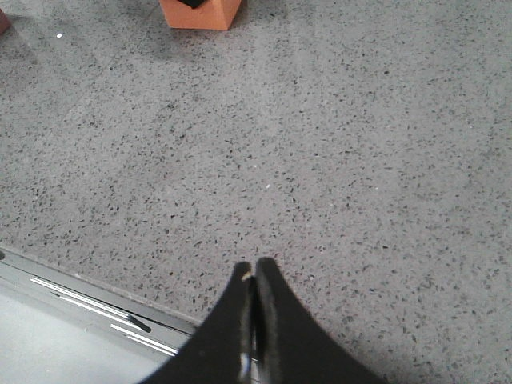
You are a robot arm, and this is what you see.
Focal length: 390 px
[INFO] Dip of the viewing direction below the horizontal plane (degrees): 56
